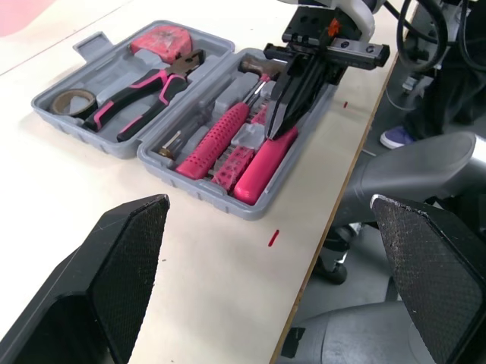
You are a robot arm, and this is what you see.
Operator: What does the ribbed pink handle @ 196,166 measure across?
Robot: 2.0 centimetres
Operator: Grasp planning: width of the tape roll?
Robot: 4.0 centimetres
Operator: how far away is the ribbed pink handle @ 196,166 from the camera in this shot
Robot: 23.7 centimetres
